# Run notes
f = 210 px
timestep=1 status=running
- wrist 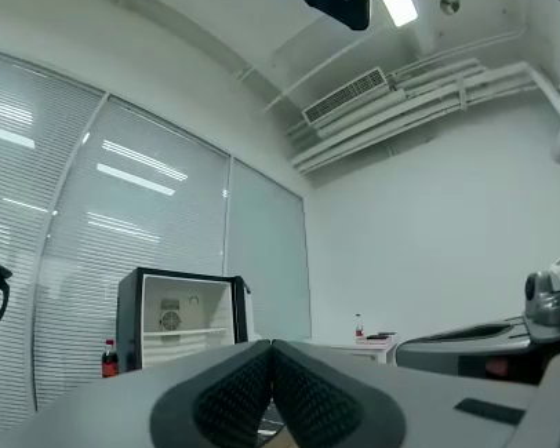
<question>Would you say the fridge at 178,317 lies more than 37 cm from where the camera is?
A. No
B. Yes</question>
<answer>B. Yes</answer>
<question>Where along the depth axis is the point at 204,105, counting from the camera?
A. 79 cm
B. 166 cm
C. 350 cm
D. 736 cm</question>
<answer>B. 166 cm</answer>
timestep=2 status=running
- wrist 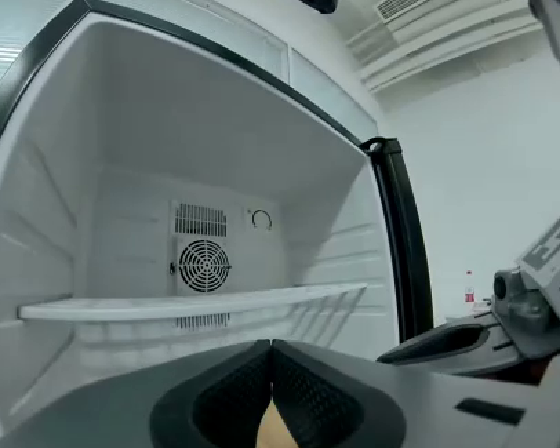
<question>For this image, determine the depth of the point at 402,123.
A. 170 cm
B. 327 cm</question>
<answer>A. 170 cm</answer>
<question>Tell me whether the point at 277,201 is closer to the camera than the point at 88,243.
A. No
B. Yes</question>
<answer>A. No</answer>
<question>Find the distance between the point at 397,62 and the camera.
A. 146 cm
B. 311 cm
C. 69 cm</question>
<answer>A. 146 cm</answer>
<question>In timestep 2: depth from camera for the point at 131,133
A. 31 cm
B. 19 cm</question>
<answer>B. 19 cm</answer>
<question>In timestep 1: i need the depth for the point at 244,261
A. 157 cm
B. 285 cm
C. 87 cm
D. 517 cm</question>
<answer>A. 157 cm</answer>
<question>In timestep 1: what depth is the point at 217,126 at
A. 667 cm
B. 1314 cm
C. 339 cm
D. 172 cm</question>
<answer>D. 172 cm</answer>
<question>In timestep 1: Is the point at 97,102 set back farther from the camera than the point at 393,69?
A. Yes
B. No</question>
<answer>B. No</answer>
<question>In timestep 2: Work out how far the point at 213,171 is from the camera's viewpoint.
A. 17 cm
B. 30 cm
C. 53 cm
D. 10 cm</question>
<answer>B. 30 cm</answer>
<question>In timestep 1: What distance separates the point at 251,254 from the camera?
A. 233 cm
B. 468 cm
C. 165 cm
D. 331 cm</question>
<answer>C. 165 cm</answer>
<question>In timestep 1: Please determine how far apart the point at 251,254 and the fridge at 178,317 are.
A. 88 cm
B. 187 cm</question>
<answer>A. 88 cm</answer>
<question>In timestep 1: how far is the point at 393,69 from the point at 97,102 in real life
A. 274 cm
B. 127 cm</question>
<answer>A. 274 cm</answer>
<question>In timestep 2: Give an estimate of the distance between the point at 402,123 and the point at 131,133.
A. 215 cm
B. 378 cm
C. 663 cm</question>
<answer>A. 215 cm</answer>
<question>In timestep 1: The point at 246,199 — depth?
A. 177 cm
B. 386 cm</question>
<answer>A. 177 cm</answer>
